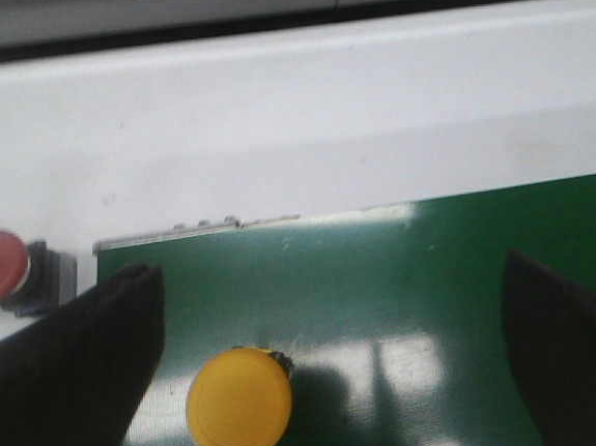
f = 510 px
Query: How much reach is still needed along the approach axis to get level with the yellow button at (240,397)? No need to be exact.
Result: 2cm
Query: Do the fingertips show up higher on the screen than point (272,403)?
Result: Yes
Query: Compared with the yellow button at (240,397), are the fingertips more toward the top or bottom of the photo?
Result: Top
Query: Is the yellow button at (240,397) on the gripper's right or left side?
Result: Left
